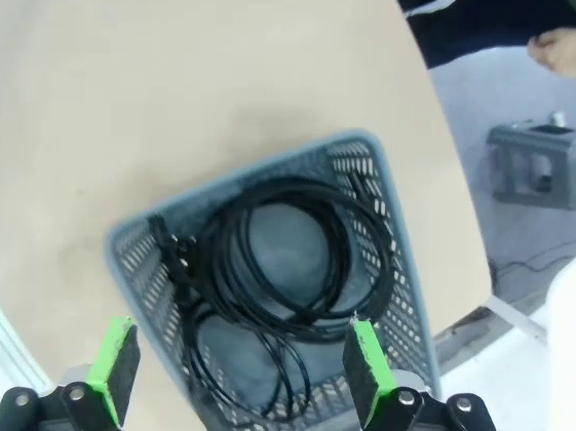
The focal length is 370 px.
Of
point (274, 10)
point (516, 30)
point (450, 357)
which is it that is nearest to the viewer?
point (274, 10)

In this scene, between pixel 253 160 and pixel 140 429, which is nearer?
pixel 253 160

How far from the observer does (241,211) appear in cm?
32.8

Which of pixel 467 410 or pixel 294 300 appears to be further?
pixel 294 300

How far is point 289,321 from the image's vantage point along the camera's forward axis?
1.263ft

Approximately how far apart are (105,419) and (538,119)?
1838mm

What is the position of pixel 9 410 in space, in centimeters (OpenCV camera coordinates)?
(-7.3, 5.0, 6.8)

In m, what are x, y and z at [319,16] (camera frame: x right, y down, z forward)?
(0.033, -0.213, 0.361)

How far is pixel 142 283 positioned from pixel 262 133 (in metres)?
0.190

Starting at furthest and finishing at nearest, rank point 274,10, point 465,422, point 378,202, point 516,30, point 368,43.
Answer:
point 516,30 > point 368,43 > point 274,10 > point 378,202 > point 465,422

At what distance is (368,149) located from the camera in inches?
11.12

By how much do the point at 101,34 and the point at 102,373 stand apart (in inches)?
14.19

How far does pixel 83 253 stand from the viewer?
37.0 cm

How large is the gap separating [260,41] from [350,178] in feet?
0.555

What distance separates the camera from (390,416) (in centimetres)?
8.3

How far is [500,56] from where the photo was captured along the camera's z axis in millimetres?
1299

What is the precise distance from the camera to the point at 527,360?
1.388 m

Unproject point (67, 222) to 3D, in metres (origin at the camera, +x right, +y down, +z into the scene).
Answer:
(-0.241, 0.006, 0.360)

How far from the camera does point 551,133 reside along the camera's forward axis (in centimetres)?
122.6

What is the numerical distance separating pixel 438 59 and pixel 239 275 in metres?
0.898

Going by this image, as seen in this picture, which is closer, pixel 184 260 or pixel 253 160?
pixel 184 260

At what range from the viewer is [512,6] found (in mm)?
526

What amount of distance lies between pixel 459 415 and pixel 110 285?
38.9 cm
